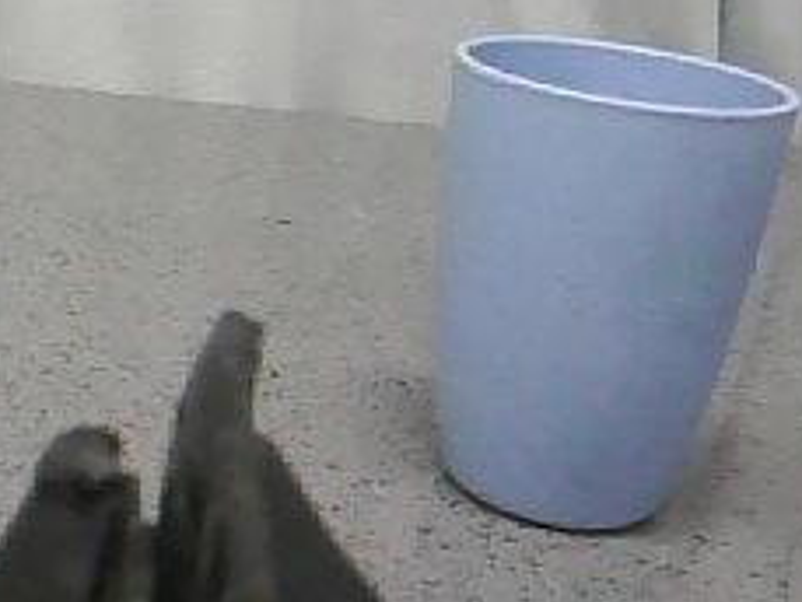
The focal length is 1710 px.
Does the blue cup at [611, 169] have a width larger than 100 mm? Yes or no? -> no
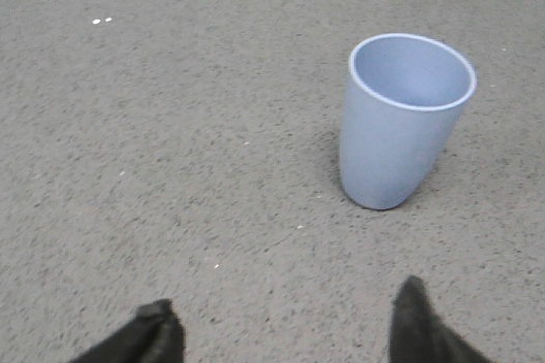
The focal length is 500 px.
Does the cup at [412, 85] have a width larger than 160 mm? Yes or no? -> no
